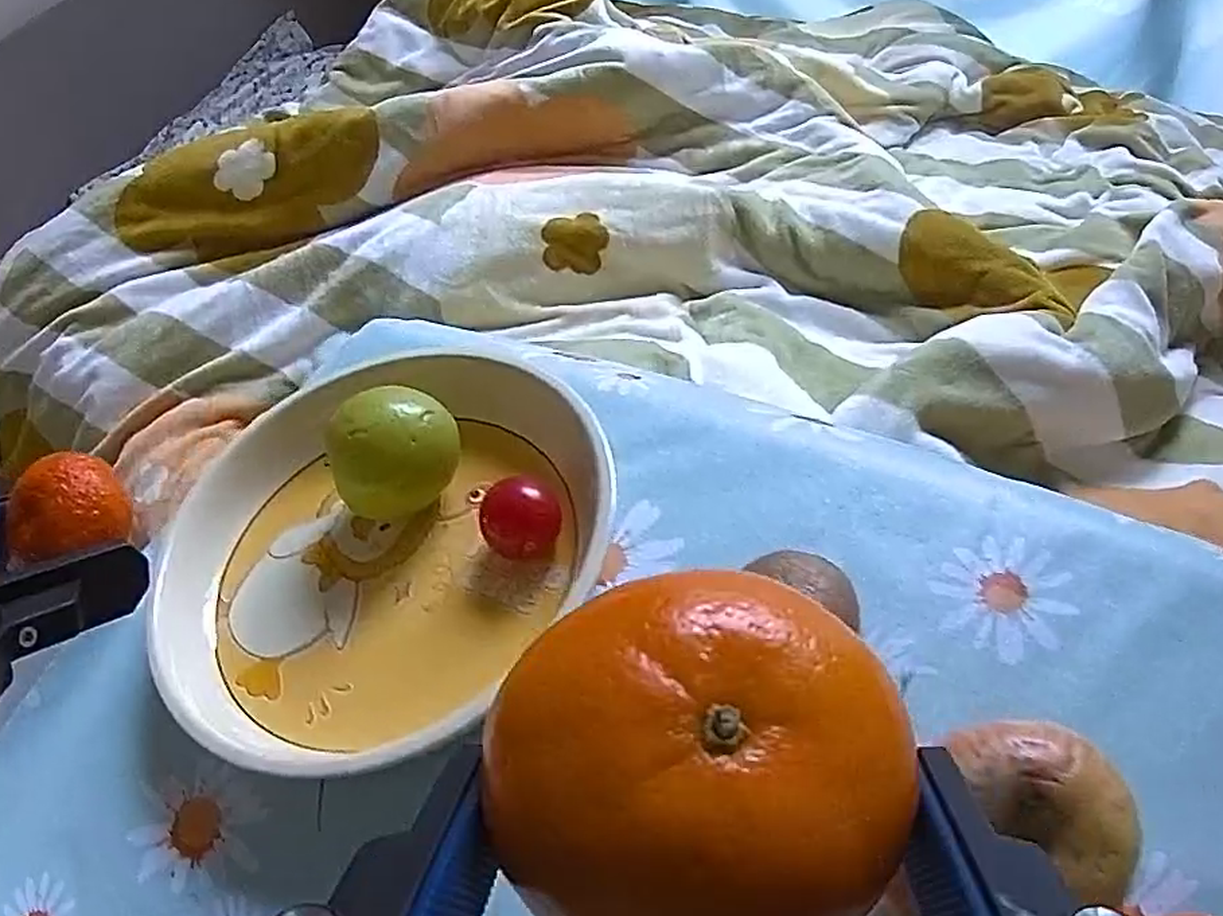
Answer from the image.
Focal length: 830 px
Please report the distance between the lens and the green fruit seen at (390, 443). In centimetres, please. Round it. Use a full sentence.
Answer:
In camera coordinates, the green fruit seen at (390, 443) has a depth of 30 centimetres.
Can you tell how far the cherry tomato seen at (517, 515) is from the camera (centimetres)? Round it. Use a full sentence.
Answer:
From where the picture was taken, the cherry tomato seen at (517, 515) is about 30 centimetres away.
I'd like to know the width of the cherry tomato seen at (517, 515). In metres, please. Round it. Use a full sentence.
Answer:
The real width of the cherry tomato seen at (517, 515) is roughly 0.03 metres.
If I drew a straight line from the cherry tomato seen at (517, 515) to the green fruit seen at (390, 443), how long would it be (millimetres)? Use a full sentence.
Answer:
The direct distance between the cherry tomato seen at (517, 515) and the green fruit seen at (390, 443) works out to 57 millimetres.
